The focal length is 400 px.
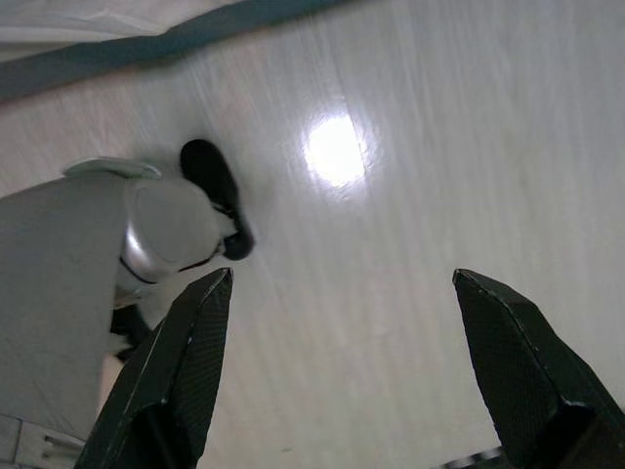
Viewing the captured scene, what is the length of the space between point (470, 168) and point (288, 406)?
0.512 m

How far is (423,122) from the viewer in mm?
602

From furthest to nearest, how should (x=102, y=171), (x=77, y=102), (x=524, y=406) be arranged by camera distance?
(x=77, y=102) → (x=102, y=171) → (x=524, y=406)

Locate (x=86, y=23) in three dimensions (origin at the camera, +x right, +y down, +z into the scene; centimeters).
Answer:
(-20.4, -18.4, 35.5)

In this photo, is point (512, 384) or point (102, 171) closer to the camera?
point (512, 384)

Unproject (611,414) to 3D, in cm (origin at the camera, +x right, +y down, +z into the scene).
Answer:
(4.8, 3.0, 6.3)

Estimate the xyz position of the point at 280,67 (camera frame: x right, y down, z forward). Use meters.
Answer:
(-0.045, -0.230, 0.567)

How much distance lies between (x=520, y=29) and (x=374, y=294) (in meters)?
0.461

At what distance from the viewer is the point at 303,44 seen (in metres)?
0.563

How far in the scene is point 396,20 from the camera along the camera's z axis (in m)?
0.564

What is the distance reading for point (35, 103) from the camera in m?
0.546

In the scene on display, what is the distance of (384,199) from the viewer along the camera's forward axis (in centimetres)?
62.7

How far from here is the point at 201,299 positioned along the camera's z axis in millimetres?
87

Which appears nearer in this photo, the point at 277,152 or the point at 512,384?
the point at 512,384

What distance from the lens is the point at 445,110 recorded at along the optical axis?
0.599 meters

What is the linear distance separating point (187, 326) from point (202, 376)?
1.2 cm

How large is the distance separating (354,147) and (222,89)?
8.32 inches

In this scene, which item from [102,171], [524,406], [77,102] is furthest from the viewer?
[77,102]

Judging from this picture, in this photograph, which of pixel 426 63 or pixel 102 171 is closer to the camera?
pixel 102 171

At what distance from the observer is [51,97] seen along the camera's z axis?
54.5cm

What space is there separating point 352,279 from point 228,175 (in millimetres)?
262

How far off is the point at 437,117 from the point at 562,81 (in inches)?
7.92

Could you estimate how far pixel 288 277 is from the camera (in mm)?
644
